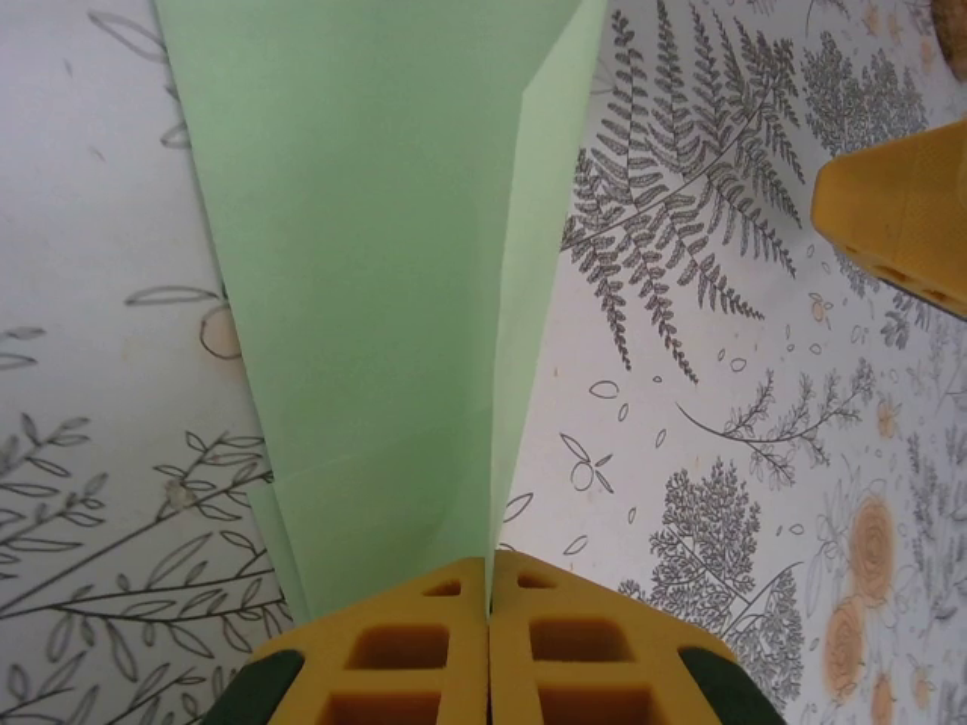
the paper plane located at [380, 272] vertical displacement from gripper boresight, wrist camera:
up by 4 centimeters
the paper plane located at [380, 272] left-right relation to gripper:
left
end effector advance needed to reach the paper plane located at [380, 272]:
3 centimeters
